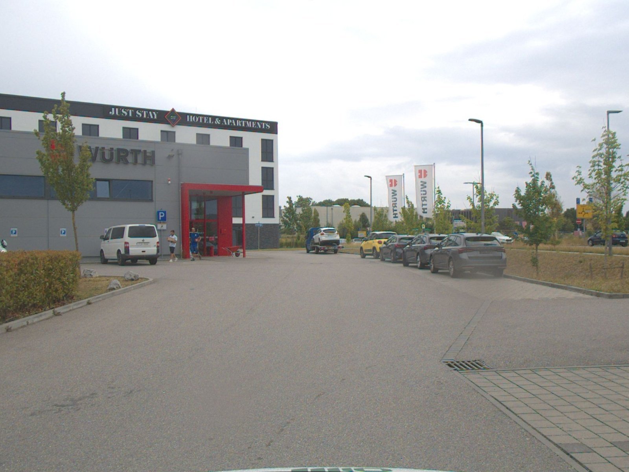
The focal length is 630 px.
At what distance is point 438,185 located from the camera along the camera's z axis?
4636 cm

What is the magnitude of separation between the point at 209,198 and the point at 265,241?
105 ft

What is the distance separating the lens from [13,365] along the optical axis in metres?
7.39

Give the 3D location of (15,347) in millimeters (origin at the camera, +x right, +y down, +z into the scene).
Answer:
(-4082, 1461, 8650)

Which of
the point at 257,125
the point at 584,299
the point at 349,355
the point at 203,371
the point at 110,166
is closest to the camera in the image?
the point at 203,371

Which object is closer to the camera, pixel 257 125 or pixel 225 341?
pixel 225 341

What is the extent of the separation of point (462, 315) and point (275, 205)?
64957 millimetres

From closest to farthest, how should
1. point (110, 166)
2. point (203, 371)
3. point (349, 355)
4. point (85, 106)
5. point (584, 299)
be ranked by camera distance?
point (203, 371) → point (349, 355) → point (584, 299) → point (110, 166) → point (85, 106)

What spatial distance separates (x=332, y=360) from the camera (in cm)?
771

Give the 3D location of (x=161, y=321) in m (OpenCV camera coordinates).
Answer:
(-2.75, 1.46, 11.42)

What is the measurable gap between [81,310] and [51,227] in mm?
23735

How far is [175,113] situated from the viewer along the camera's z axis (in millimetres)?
69362

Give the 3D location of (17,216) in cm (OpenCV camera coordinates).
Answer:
(-1576, -100, 3354)

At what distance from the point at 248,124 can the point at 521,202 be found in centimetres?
4810

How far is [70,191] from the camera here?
20.7 metres

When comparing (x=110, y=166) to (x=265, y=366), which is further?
(x=110, y=166)

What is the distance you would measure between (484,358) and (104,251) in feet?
96.4

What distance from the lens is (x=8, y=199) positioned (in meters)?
33.3

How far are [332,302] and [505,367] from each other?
6.98 meters

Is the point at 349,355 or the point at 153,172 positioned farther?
the point at 153,172

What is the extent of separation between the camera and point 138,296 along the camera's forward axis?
52.0 ft

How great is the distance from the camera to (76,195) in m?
20.9

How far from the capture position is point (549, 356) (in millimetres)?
7818
